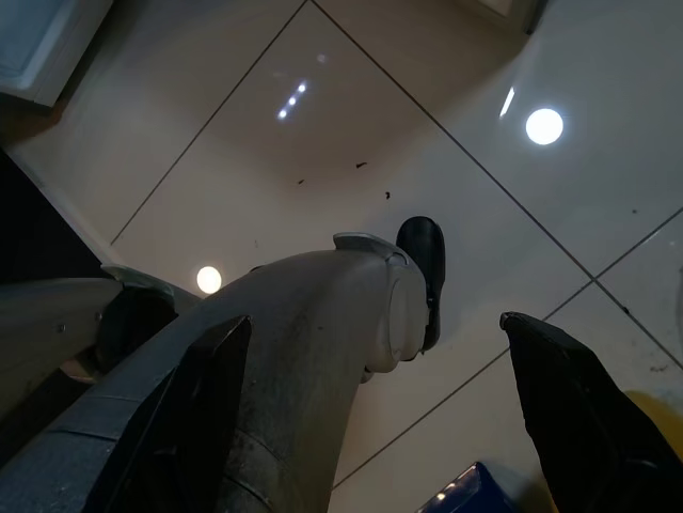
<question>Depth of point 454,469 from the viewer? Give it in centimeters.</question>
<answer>63.1 cm</answer>
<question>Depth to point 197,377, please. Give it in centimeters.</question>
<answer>8.4 cm</answer>
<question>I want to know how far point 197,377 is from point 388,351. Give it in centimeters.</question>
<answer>25.1 cm</answer>
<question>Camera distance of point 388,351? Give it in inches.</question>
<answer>12.7 in</answer>
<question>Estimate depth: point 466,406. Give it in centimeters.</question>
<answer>62.3 cm</answer>
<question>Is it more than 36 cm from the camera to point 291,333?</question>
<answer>no</answer>
